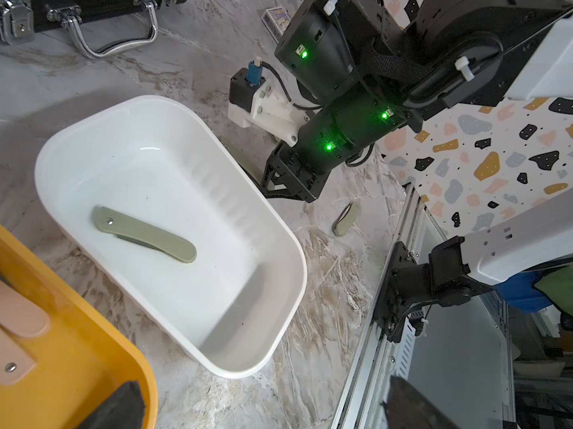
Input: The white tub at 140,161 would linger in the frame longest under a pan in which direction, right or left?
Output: left
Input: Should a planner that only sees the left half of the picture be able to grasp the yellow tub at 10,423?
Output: yes
